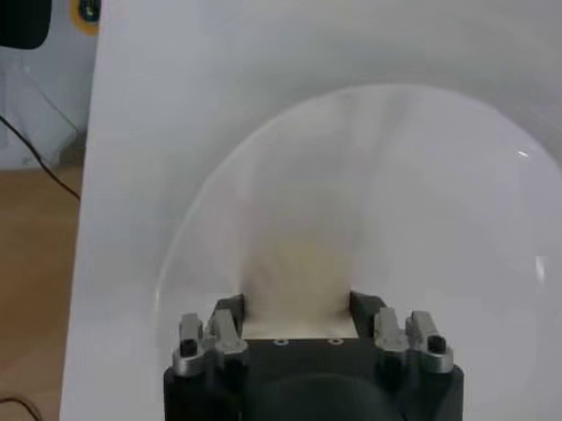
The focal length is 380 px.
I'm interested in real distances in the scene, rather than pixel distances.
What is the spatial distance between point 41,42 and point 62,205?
40.0 cm

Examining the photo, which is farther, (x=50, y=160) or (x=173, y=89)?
(x=50, y=160)

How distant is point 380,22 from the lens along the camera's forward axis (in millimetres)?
261

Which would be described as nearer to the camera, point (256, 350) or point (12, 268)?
point (256, 350)

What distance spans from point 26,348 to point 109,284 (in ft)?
2.981

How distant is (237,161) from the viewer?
244 mm

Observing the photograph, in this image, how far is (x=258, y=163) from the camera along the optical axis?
0.245 meters

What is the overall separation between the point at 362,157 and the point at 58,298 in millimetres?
947

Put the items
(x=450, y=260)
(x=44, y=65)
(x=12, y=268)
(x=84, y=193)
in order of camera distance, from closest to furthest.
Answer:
(x=84, y=193), (x=450, y=260), (x=44, y=65), (x=12, y=268)

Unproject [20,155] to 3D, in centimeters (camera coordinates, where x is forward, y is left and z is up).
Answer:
(72.2, 50.2, 10.6)

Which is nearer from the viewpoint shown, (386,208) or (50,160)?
(386,208)

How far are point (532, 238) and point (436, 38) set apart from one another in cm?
16.0

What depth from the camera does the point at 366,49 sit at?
260 mm

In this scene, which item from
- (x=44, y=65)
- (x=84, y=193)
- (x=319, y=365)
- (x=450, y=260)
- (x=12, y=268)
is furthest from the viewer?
(x=12, y=268)

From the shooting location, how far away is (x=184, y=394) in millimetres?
131

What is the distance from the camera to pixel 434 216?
26.4 centimetres

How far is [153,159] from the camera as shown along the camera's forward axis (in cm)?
24.3

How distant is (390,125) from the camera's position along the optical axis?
0.255 m

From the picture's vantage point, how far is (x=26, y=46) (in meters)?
0.672

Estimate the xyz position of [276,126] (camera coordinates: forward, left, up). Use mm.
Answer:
(246, 3, 54)

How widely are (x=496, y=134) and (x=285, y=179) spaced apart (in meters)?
0.151

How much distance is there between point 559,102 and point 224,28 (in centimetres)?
25.0

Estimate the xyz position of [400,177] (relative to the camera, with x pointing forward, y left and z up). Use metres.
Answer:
(0.259, -0.082, 0.022)
